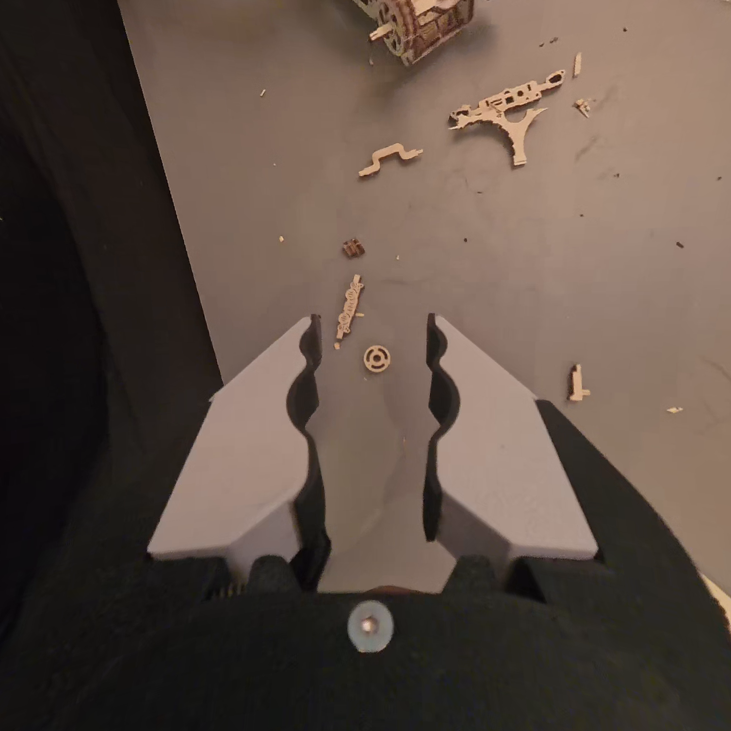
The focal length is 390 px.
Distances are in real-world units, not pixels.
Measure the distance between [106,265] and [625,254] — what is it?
0.854ft

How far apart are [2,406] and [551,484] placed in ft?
0.713

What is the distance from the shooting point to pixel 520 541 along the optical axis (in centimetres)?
6.3

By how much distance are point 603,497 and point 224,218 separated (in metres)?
0.204

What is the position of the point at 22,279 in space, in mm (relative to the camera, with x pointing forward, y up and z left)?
(191, 42, 164)

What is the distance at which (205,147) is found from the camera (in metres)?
0.206

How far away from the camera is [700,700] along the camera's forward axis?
47 mm

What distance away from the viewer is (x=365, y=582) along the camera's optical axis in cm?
19.1

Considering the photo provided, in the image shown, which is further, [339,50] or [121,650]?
[339,50]

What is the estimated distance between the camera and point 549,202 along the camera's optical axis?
183mm

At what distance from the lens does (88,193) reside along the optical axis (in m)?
0.211

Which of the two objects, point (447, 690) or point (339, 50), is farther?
point (339, 50)

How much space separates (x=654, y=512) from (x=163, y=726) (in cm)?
7.7

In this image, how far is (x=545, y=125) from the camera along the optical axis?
0.184m

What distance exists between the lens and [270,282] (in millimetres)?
200

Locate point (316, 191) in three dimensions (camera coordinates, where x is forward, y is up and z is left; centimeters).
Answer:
(19.8, 9.0, 2.4)

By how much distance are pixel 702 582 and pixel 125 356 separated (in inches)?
9.18

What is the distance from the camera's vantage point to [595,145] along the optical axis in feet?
0.592

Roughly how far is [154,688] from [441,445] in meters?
0.056

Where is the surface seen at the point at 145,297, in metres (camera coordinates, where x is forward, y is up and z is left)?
(0.208, 0.037, 0.115)
